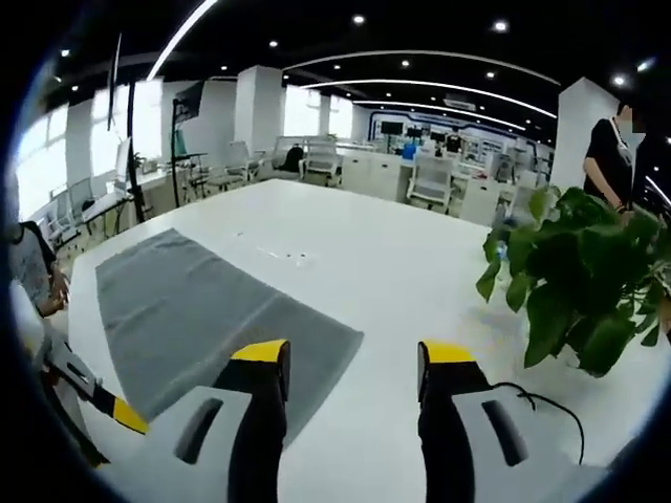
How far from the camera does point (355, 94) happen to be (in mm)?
5749

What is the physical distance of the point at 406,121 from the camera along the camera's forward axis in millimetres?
5759

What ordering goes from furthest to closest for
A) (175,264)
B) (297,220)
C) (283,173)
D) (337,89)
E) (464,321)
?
1. (337,89)
2. (283,173)
3. (297,220)
4. (175,264)
5. (464,321)

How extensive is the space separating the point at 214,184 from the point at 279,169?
3.261 ft

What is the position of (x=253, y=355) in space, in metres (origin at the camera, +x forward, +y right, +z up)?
(0.081, -0.041, -0.048)

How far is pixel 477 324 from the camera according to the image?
0.336 m

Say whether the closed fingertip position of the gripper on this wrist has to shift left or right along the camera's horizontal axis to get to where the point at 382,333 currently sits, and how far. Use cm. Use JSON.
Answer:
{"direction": "right", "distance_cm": 4.3}

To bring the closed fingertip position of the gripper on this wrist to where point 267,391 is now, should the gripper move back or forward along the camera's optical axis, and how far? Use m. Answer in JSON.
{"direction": "back", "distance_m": 0.067}

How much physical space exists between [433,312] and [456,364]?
320mm

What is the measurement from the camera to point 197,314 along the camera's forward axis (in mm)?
308

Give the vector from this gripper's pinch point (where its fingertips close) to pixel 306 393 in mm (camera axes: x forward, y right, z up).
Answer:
(98, -61, -128)

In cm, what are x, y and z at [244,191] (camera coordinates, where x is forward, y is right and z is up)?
(99.1, -50.3, 26.4)

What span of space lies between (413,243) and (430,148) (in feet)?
9.366

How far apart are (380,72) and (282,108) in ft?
8.308

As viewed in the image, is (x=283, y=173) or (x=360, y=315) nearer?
(x=360, y=315)

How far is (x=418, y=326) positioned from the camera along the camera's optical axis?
0.337 meters

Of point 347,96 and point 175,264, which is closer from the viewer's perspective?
point 175,264

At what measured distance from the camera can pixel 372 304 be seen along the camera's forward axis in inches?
15.09

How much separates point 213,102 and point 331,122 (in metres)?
3.601

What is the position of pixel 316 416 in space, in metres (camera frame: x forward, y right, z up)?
(0.198, -0.036, -0.199)

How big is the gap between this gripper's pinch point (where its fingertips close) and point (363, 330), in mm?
216

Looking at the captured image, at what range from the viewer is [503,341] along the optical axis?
0.294 m

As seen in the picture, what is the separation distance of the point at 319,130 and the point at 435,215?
241.32 inches

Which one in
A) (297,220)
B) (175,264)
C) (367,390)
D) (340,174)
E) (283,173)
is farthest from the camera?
(340,174)

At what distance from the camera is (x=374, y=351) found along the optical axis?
0.959 feet

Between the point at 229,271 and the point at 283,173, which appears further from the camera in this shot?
the point at 283,173

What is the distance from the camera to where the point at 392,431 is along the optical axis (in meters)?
0.183
